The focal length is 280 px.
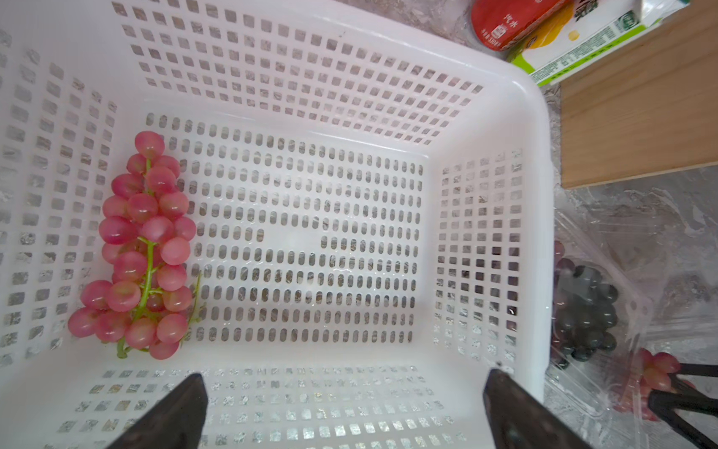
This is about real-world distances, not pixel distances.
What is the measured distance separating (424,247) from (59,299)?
28.8 cm

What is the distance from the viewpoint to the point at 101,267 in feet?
0.663

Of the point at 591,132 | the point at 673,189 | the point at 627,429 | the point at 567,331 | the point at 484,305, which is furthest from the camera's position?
the point at 673,189

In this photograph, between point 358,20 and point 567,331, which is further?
point 567,331

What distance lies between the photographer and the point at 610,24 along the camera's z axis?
0.252m

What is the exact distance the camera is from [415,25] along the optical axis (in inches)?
12.40

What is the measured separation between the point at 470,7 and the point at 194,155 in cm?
34.3

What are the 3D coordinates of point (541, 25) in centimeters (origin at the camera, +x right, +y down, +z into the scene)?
(18.7, -19.2, 30.1)

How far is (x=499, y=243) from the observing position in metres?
0.233

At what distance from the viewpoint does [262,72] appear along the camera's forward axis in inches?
7.98

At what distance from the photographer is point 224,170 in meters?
0.238

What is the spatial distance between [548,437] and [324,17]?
0.203m

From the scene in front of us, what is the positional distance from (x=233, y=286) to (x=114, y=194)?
10.6 cm

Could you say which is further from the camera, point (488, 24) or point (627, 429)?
point (627, 429)

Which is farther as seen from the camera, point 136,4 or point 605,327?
point 605,327

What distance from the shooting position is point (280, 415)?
18.9 centimetres

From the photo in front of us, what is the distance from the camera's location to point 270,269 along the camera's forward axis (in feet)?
0.808

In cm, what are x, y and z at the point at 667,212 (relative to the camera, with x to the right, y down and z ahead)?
(44.1, -1.6, 42.8)

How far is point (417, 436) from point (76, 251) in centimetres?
25.8

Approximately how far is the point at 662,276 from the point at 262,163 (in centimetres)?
55.1

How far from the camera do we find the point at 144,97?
0.219m

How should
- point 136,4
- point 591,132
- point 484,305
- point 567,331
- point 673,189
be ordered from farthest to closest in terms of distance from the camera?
1. point 673,189
2. point 591,132
3. point 567,331
4. point 484,305
5. point 136,4

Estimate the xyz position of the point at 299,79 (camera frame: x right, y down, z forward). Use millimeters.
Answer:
(-45, -101, 210)
